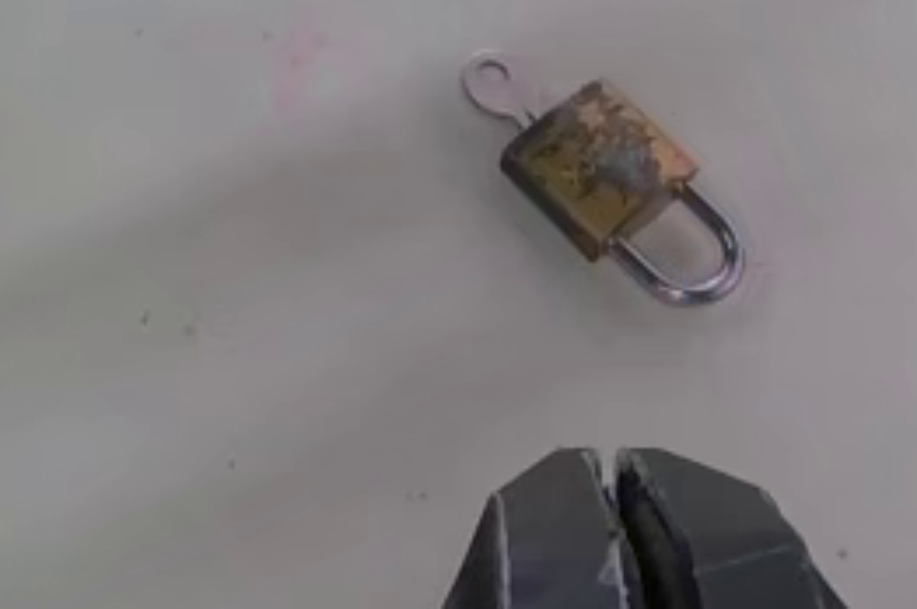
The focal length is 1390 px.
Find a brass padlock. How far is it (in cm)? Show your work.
Location: (596, 162)
Edges: (483, 53), (723, 293)
Span in pixels = sqrt((723 - 483)^2 + (293 - 53)^2) = 339 px
Physical span: about 5.3 cm
Depth = focal length * physical span / span in pixels = 1390 * 5.3 / 339 = 21.7 cm
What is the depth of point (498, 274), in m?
0.20
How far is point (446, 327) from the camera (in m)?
0.19
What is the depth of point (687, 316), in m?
0.20
